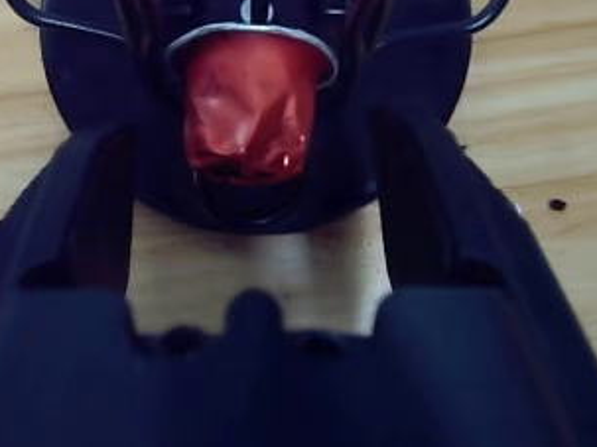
Measured point to point, the red capsule at pixel [247, 111] and the spot at [406, 146] are 1.2 inches apart.
Measured point to point, the spot at [519, 270] and the spot at [270, 71] are 2.2 inches apart.
The spot at [566, 28] lies at a distance from the spot at [166, 121] of about 4.4 inches.
From where the picture was taken, the red capsule at pixel [247, 111] is about 4.2 inches away.
The spot at [166, 121] lies at roughly 5.6 inches from the camera.
The estimated depth of the spot at [406, 46] from the camera is 5.8 inches.
Measured from the camera, the closer of the spot at [489, 396] and the spot at [519, 270] is the spot at [489, 396].
From the lens, the spot at [270, 71] is about 4.3 inches away.
